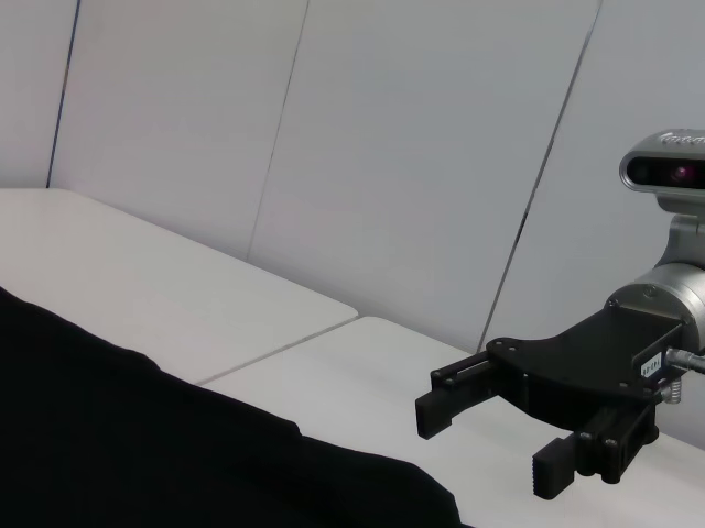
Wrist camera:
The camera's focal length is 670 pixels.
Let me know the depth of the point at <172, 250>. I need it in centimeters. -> Around 94.5 cm.
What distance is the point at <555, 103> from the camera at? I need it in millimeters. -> Maybe 825 mm.
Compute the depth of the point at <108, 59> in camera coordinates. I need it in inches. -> Its depth is about 40.2 in.
